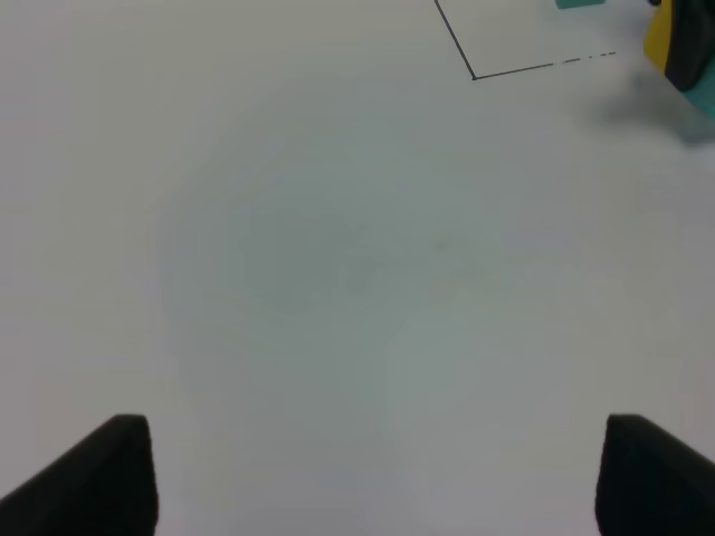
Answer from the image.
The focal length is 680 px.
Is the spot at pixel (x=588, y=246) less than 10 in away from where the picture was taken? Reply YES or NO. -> NO
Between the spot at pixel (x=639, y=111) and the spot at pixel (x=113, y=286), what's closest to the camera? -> Closer: the spot at pixel (x=113, y=286)
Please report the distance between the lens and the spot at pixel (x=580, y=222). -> About 17.6 in from the camera.
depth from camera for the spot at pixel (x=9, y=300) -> The camera is 16.1 in from the spot at pixel (x=9, y=300).
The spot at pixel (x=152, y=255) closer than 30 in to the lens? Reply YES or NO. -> YES
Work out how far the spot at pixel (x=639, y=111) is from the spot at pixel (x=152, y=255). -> Roughly 14.6 in in a straight line.
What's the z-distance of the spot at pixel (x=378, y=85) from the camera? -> 21.3 in from the camera.
